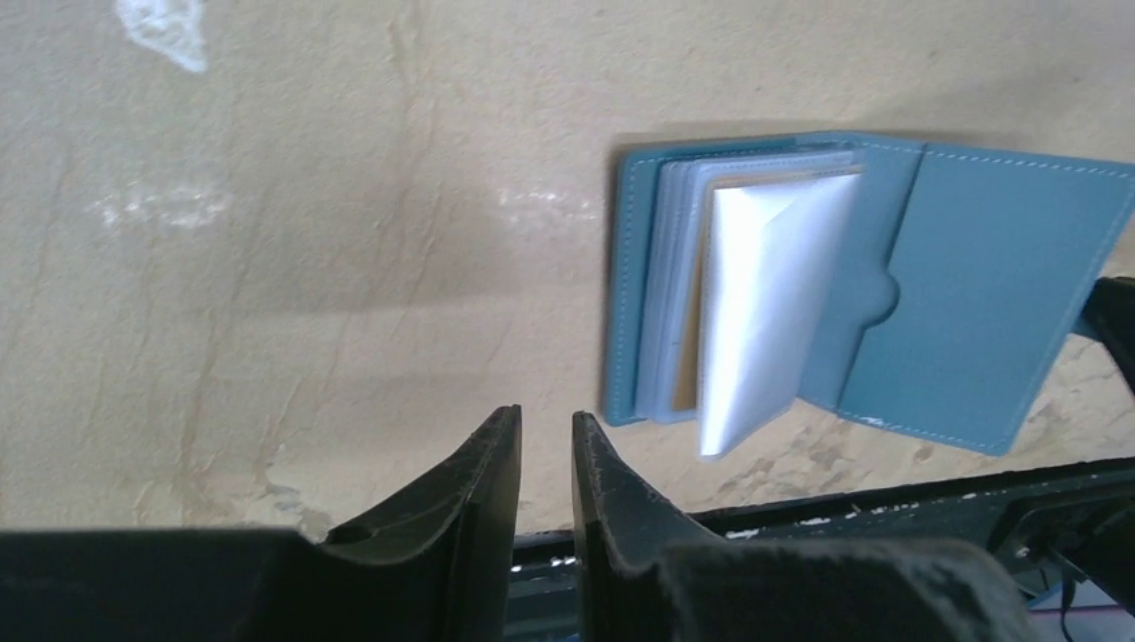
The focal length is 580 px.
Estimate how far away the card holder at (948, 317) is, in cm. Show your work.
Actual size ~ 9.9 cm
Opposite edges: (857, 420), (879, 137)
Size in the image = sqrt((879 - 857)**2 + (420 - 137)**2) = 284 px
Distance = focal length * actual size / size in the image = 580 * 9.9 / 284 = 20.2 cm
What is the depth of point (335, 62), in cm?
13.4
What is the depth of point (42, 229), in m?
0.134
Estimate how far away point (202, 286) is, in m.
0.152
